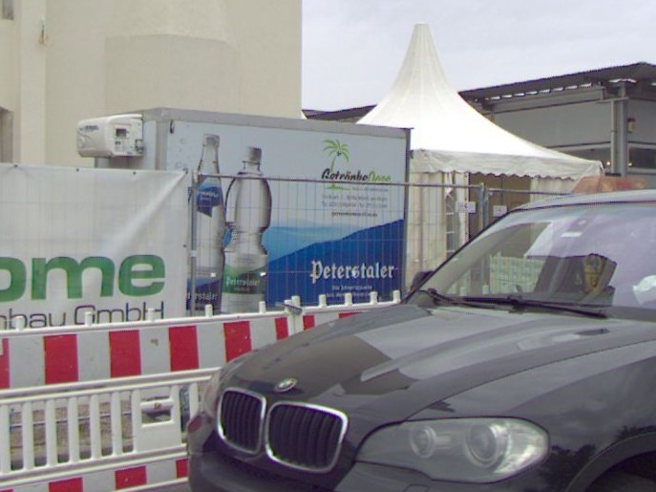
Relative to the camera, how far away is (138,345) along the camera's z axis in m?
5.43

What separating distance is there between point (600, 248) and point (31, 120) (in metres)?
10.2

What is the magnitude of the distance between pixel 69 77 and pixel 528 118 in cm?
1379

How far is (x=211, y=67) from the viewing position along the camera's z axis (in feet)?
51.6

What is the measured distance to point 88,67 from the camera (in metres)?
15.1

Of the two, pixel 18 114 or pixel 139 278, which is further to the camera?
pixel 18 114

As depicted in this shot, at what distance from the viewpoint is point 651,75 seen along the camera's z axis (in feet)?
77.8

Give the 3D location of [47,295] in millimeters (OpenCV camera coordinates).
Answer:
(-2070, 356, 6744)

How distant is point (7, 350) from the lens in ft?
15.9

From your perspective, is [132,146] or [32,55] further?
[32,55]

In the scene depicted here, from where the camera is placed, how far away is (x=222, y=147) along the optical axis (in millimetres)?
9194

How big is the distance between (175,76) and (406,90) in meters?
5.84

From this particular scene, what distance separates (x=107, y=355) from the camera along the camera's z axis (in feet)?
17.1

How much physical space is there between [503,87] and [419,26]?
598 centimetres

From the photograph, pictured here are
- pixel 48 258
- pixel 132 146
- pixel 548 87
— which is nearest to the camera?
pixel 48 258

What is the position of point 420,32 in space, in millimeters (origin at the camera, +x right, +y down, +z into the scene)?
(1889, -4325, 20074)

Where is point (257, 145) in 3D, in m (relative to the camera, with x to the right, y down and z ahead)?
(-0.73, -0.97, 9.44)

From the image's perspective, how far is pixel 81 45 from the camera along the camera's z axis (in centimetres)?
1497

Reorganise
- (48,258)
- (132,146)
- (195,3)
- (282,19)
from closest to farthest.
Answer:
(48,258)
(132,146)
(195,3)
(282,19)

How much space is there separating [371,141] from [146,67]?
621 centimetres

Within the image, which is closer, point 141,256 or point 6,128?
point 141,256

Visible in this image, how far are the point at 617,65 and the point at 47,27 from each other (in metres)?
13.4

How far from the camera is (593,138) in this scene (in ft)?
77.7
